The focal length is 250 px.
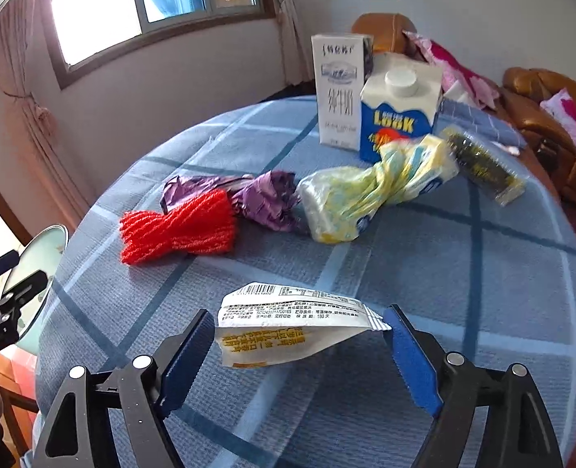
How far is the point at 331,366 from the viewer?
12.4 centimetres

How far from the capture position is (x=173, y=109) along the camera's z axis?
1303 mm

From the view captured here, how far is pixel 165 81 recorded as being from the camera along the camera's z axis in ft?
3.81

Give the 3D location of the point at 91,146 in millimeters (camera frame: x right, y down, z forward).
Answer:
(-987, -450, 921)

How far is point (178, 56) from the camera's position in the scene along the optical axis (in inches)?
45.44

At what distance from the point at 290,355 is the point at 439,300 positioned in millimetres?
102

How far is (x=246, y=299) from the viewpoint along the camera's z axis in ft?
0.41

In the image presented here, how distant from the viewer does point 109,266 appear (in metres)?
0.19

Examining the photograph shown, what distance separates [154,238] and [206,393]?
0.13 meters

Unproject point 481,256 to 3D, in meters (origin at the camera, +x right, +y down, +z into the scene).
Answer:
(0.149, 0.016, 0.152)

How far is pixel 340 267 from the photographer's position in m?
0.17

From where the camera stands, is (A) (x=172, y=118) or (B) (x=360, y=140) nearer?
(B) (x=360, y=140)

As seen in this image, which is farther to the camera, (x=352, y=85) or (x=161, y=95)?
(x=161, y=95)

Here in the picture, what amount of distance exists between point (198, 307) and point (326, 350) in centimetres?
9.0

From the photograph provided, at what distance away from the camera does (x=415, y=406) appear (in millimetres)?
99

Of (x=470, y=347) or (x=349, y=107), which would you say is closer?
(x=470, y=347)

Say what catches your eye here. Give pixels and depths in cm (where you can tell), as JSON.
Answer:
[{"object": "red foam net", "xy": [177, 226]}, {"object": "tall white milk carton", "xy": [338, 89], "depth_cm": 22.7}, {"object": "blue LOOK carton", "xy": [396, 115], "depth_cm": 19.8}, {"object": "dark clear pack", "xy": [482, 167]}, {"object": "crumpled purple wrapper", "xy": [266, 200], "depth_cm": 17.5}, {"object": "white printed wrapper", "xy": [294, 327], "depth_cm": 10.7}]

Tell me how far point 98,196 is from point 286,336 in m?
1.40
